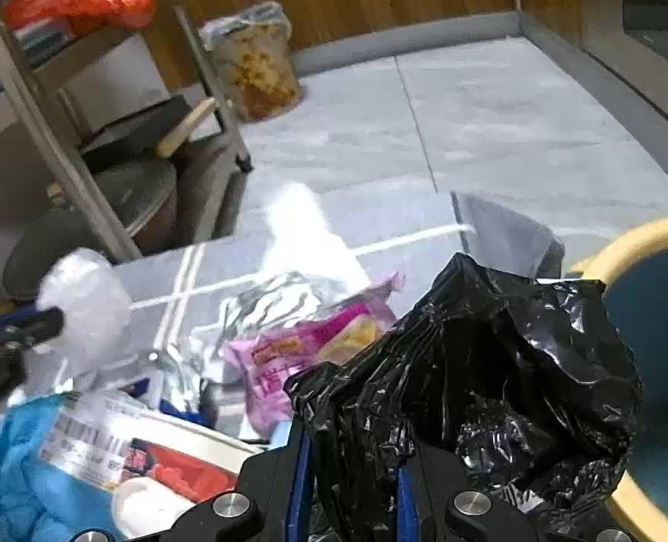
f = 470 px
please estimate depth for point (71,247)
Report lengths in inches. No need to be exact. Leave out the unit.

23

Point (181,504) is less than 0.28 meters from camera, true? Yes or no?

Yes.

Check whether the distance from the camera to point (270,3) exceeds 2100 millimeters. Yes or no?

No.

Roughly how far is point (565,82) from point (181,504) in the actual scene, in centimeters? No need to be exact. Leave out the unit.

125

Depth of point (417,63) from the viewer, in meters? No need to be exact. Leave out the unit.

1.34

